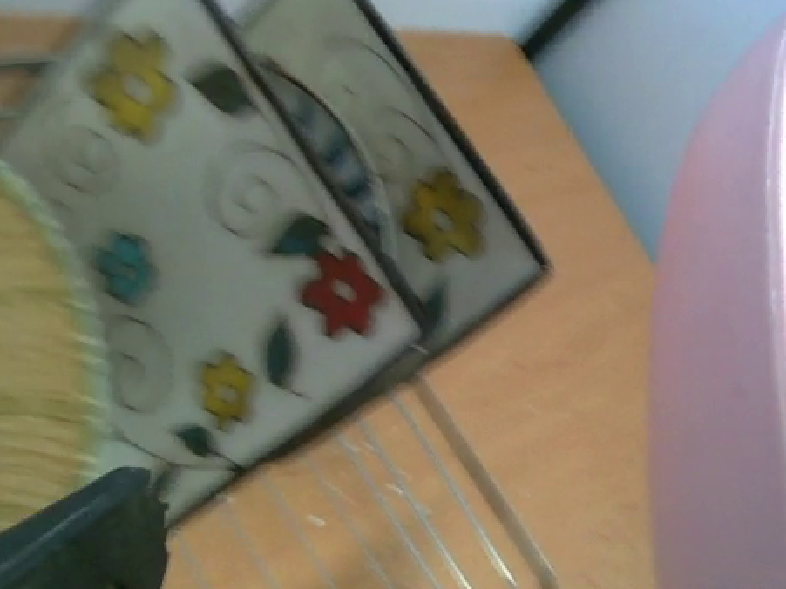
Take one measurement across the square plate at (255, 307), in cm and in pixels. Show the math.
Physical size: about 21.5 cm
Edges: (48, 71), (301, 443)
Size in the image = sqrt((301 - 48)^2 + (443 - 71)^2) = 450 px
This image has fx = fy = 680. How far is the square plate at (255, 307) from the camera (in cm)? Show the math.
Depth = focal length * physical size / size in the image = 680 * 21.5 / 450 = 32.5 cm
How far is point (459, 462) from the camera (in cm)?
52.2
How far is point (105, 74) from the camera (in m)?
0.316
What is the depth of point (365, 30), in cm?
34.7
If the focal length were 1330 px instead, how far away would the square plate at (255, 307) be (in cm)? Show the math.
Depth = focal length * physical size / size in the image = 1330 * 21.5 / 450 = 63.5 cm
